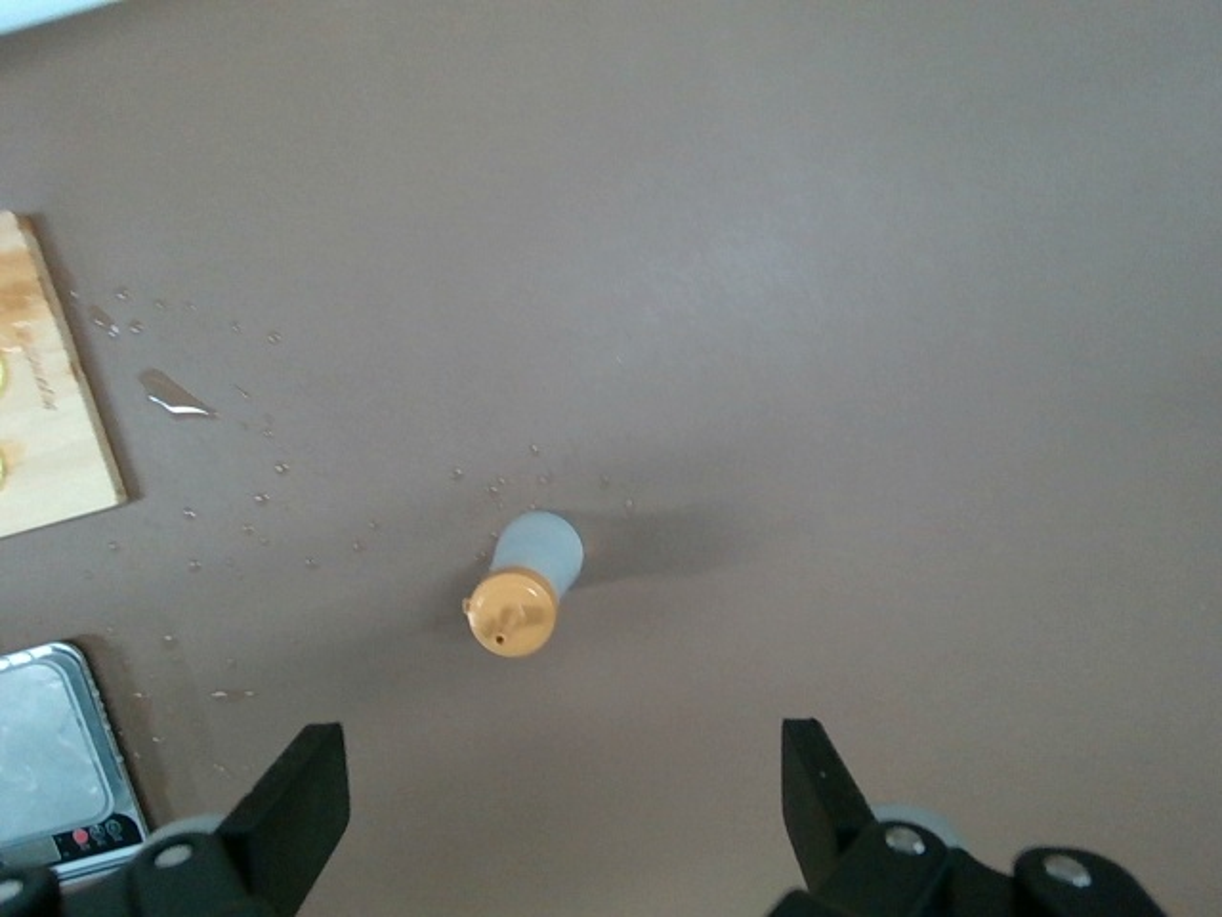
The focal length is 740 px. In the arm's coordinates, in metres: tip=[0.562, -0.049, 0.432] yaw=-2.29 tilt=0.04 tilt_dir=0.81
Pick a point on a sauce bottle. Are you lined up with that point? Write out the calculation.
Sauce bottle: at (522, 589)
Going straight down, the gripper lands at: (620, 473)
Offset right in the picture ≈ -0.055 m
Offset up in the picture ≈ -0.050 m
Picture right, in the arm's axes = (cos(yaw), sin(yaw)) = (cos(-2.29), sin(-2.29)) = (-0.659, -0.752)
Picture up, in the arm's axes = (-sin(yaw), cos(yaw)) = (0.752, -0.659)
Move = offset right × picture right + offset up × picture up = -0.055 × (-0.659, -0.752) + (-0.050) × (0.752, -0.659) = (-0.001, 0.074) m
New position = tip + move = (0.562, -0.049) + (-0.001, 0.074) = (0.561, 0.025) m
Distance to move = √((-0.001)² + 0.074²) = 0.074 m
Lined up (within 0.02 m)? 0.074 ≥ 0.02, so no
